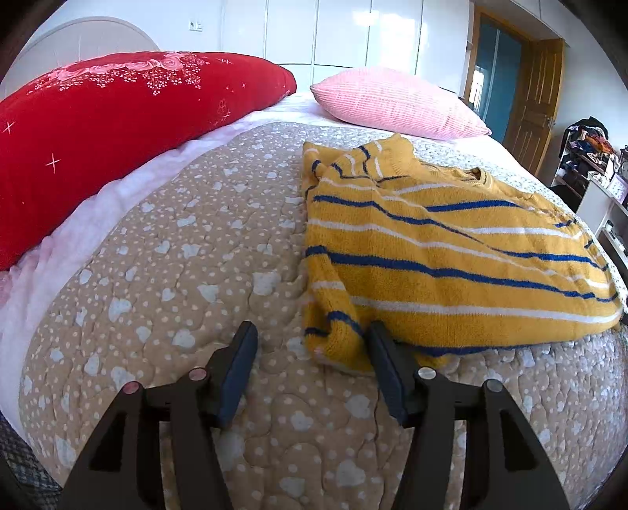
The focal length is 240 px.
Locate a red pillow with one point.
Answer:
(98, 130)

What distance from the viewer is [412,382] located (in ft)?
0.229

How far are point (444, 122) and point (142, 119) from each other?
1.808 feet

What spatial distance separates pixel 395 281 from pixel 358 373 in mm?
46

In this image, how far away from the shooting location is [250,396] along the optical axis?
0.297 ft

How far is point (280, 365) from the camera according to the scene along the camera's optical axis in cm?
10.2

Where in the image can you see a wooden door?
(533,98)

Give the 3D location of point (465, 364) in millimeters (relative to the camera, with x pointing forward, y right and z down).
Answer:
(96, 77, 50)

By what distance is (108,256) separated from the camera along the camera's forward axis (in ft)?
0.452

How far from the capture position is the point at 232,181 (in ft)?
0.730

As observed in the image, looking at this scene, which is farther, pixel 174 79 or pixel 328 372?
pixel 174 79

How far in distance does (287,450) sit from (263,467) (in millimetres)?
13

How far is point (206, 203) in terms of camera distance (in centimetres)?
19.3

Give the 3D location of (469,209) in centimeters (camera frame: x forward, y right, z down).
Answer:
(15.5, 12.2, -4.3)

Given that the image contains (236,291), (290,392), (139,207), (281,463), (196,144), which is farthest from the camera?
(196,144)

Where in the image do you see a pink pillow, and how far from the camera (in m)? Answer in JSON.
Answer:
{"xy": [397, 102], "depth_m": 0.369}

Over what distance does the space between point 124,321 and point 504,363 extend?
215mm

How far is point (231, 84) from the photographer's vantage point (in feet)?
1.181

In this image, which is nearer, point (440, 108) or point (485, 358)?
point (485, 358)

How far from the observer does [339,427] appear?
8.2cm
